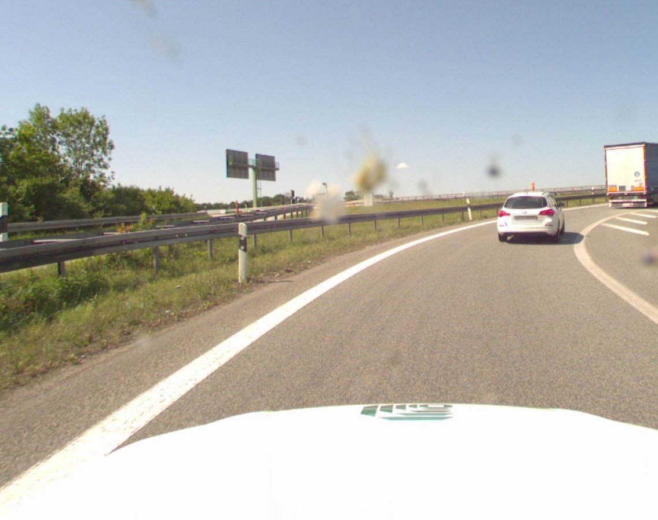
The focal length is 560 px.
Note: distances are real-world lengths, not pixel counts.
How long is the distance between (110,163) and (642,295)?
34.4 metres

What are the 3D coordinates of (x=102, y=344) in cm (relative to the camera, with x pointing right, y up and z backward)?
(-221, -80, -614)

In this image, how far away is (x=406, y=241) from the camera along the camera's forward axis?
1779cm

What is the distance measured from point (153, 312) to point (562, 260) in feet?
28.6

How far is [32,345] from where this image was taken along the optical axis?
6.45 metres

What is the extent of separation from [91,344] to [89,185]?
2798 centimetres

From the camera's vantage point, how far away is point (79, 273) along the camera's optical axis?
402 inches

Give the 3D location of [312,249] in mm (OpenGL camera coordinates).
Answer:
(-331, 302, -15349)

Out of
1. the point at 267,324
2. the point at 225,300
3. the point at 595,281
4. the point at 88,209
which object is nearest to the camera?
the point at 267,324

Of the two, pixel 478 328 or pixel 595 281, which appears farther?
pixel 595 281

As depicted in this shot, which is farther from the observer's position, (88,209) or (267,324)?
(88,209)

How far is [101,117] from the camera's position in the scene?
117 feet

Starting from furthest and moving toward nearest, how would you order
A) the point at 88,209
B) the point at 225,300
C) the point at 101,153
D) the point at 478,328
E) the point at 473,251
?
the point at 101,153
the point at 88,209
the point at 473,251
the point at 225,300
the point at 478,328

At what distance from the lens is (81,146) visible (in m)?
34.5

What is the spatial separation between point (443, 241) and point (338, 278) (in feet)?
25.5

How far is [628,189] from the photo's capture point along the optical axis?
31947mm

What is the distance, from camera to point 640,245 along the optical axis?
14576 mm

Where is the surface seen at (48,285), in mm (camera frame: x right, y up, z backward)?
(-3760, -301, -8366)

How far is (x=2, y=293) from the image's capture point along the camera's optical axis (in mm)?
8043

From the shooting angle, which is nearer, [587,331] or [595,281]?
[587,331]

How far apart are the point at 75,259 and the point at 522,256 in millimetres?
9231

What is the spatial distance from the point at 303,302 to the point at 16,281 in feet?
13.7

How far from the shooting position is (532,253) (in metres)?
13.7
